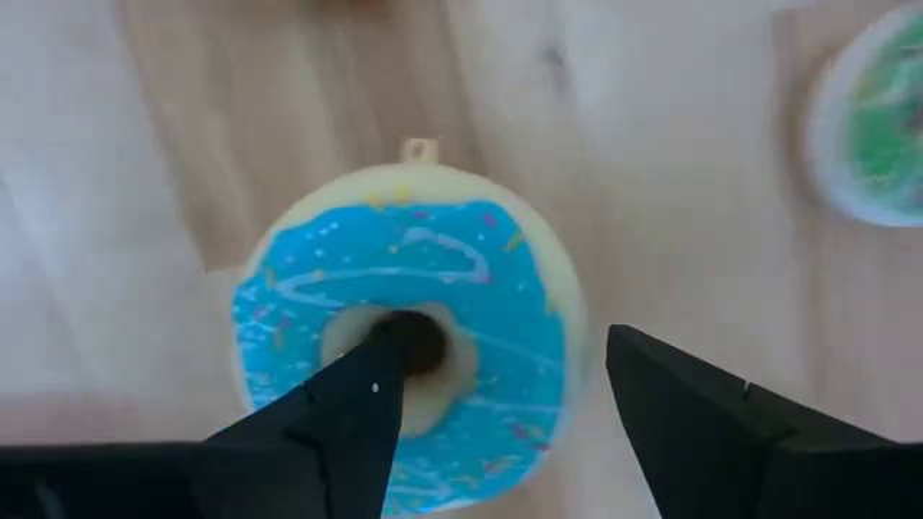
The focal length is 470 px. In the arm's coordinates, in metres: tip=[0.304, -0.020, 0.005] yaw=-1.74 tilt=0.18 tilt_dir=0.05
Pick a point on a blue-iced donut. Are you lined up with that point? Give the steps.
Blue-iced donut: pixel (434, 274)
Going straight down, the gripper lands at: (507, 341)
Gap right in the image ~ -0.014 m
Gap up in the image ~ 0.019 m
Image right, in the arm's axes = (cos(yaw), sin(yaw)) = (cos(-1.74), sin(-1.74)) = (-0.168, -0.986)
Image up, in the arm's axes = (-sin(yaw), cos(yaw)) = (0.986, -0.168)
Move = gap right * image right + gap up * image up = -0.014 * (-0.168, -0.986) + 0.019 * (0.986, -0.168) = (0.021, 0.011) m
Goal = tip + move = (0.304, -0.020) + (0.021, 0.011) = (0.325, -0.009) m
Distance to move = sqrt(0.021**2 + 0.011**2) = 0.024 m
Lined up (within 0.02 m)? 0.024 >= 0.02, so no
